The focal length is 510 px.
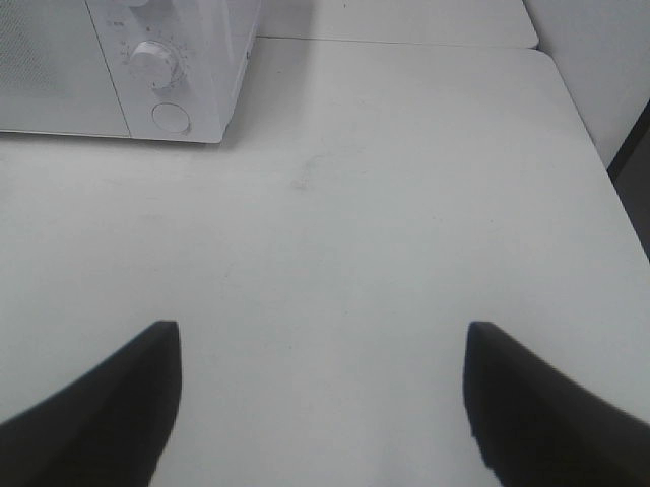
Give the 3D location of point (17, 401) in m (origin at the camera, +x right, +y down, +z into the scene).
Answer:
(-0.214, 0.124, 0.356)

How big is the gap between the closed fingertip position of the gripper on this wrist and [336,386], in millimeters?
261

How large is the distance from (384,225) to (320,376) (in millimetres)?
160

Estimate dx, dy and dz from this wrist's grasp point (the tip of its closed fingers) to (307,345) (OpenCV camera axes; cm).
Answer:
(-1.4, 6.2, 26.7)

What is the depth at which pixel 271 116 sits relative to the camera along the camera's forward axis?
1.905 feet

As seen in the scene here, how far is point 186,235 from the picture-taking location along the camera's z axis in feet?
1.502

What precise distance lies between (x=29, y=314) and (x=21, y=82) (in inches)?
8.80

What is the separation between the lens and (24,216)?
0.469 meters

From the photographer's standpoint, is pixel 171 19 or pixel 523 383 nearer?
pixel 523 383

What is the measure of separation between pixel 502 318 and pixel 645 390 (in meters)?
0.108

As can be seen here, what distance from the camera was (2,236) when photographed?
1.482 feet

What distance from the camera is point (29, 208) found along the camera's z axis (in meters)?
0.475

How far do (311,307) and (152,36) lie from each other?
26.6 centimetres

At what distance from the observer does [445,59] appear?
670 millimetres

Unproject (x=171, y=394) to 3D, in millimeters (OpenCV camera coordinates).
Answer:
(-33, 37, 110)

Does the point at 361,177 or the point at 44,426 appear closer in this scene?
the point at 44,426

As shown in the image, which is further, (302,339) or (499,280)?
(499,280)

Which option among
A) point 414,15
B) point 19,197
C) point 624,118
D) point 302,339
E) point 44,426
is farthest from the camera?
point 414,15

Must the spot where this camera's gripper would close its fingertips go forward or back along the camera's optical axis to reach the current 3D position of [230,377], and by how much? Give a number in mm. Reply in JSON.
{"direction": "forward", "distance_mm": 249}

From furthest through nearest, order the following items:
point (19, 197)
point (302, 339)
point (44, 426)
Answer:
point (19, 197) > point (302, 339) > point (44, 426)

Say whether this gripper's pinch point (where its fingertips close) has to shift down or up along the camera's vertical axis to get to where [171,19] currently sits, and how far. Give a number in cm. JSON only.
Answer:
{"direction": "up", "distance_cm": 20.0}

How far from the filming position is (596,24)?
0.576 meters

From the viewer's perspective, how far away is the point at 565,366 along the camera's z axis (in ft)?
1.251

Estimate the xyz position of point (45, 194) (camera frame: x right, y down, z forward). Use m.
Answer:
(-0.267, -0.028, 0.488)

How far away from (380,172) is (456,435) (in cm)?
26.4

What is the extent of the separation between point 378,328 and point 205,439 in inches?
5.83

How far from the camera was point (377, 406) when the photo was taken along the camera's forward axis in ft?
1.172
